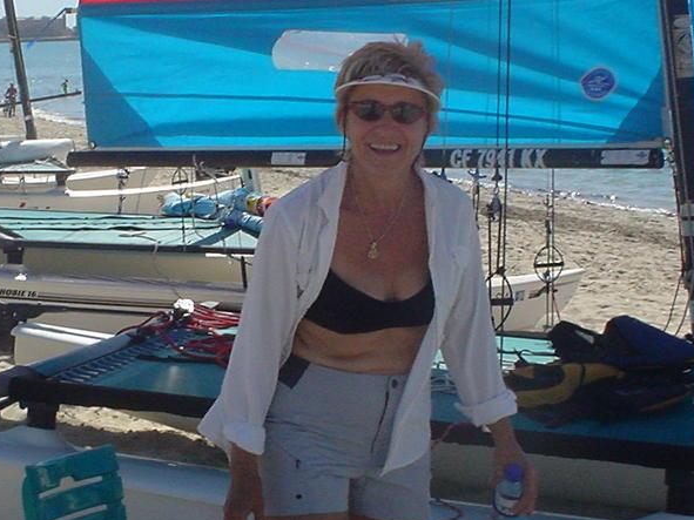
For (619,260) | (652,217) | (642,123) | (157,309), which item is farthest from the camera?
(652,217)

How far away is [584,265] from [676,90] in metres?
7.23

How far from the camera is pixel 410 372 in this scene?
2097 mm

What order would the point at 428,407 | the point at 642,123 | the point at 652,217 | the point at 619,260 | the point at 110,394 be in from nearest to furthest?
the point at 428,407, the point at 110,394, the point at 642,123, the point at 619,260, the point at 652,217

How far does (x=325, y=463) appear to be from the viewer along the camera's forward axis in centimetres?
206

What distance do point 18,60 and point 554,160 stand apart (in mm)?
9324

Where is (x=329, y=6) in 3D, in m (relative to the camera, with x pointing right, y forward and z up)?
(-0.08, 4.96, 1.08)

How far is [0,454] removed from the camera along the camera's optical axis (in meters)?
3.39

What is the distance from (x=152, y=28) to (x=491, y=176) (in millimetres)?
1768

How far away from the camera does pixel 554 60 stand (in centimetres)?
466

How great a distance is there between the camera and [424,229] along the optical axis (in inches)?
84.9

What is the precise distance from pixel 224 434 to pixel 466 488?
7.97ft

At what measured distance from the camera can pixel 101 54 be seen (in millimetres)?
5292

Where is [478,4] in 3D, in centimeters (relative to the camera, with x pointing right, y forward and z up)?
(52, 479, 103)

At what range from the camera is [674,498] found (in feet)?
10.2

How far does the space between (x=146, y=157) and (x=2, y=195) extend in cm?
485

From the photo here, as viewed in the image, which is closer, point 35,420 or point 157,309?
point 35,420

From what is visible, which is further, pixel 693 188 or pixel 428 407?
pixel 693 188

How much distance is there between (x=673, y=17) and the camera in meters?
3.67

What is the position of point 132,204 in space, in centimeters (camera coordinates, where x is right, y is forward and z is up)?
(-186, 982, 48)

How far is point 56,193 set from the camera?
387 inches

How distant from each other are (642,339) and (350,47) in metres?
2.12

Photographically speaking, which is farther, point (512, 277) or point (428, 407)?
point (512, 277)
